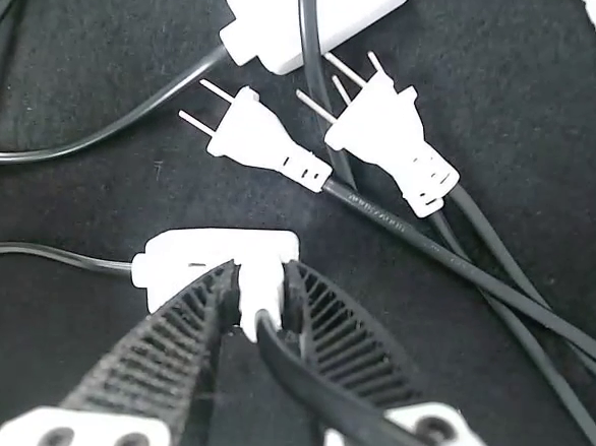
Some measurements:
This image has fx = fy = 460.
Is point (352, 92) nearer than 4 in to the camera or not?
Answer: no
Give the depth of the white socket block @ (217, 255) relative to the camera. Give it in inches.
Answer: 5.5
what depth is point (128, 168) at
Give it in inches.
Answer: 6.6
